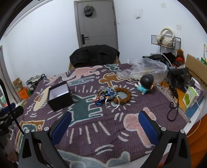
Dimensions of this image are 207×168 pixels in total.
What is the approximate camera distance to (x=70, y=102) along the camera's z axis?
305 millimetres

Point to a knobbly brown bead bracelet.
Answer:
(122, 95)

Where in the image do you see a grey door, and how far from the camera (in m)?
(96, 24), 1.283 m

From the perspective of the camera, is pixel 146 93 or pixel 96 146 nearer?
pixel 96 146

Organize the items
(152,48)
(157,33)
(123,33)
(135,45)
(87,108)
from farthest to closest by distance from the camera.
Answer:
1. (123,33)
2. (135,45)
3. (152,48)
4. (157,33)
5. (87,108)

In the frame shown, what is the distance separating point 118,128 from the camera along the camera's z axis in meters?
0.21

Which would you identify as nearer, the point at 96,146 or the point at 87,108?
the point at 96,146

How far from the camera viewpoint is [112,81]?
16.83 inches

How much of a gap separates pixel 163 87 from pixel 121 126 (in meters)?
0.29

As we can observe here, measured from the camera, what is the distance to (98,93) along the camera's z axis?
35.0 centimetres

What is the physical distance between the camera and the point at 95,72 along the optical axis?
54.8 cm

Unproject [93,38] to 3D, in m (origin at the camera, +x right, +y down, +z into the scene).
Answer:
(-0.244, -1.089, 1.457)

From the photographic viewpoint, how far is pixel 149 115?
233 millimetres

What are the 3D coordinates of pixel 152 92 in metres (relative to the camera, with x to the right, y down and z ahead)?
(0.215, 0.018, 0.316)

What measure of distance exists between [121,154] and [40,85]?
2.230 ft

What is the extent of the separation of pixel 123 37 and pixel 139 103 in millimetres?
1519

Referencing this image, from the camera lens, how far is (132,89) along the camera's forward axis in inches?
14.01

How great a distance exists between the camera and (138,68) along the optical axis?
35.9cm

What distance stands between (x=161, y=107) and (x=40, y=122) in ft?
1.63
